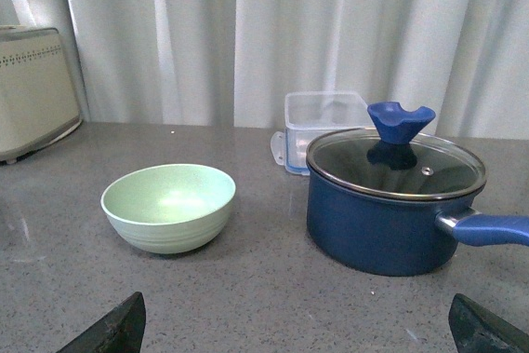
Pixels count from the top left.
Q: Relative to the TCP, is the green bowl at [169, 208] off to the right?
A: No.
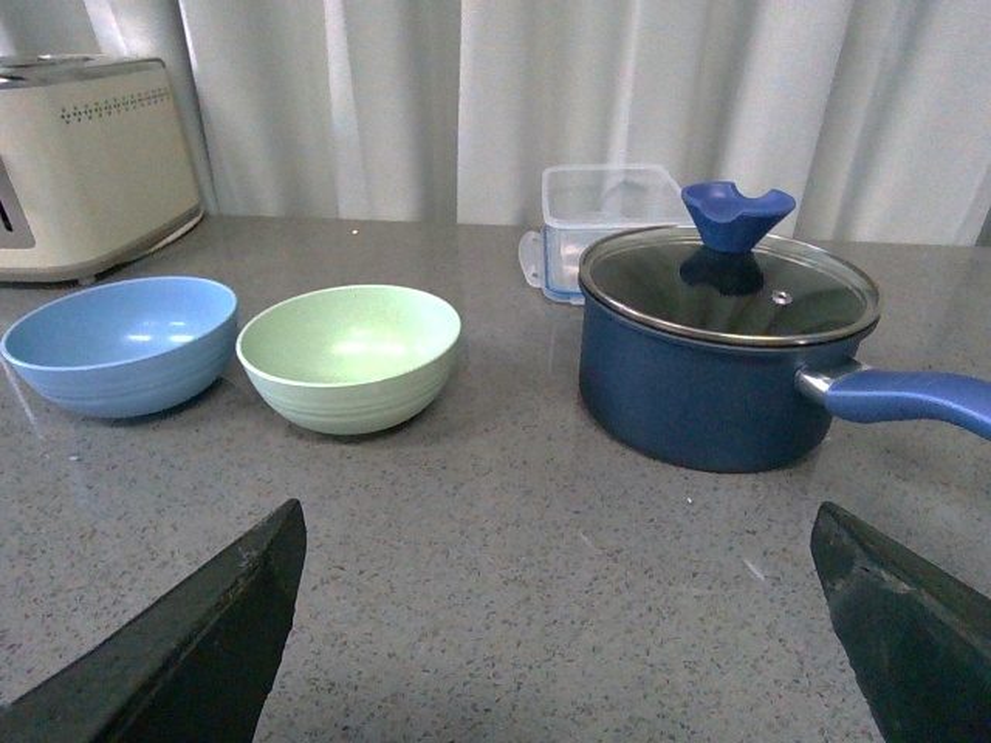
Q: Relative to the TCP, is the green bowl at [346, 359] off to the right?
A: No.
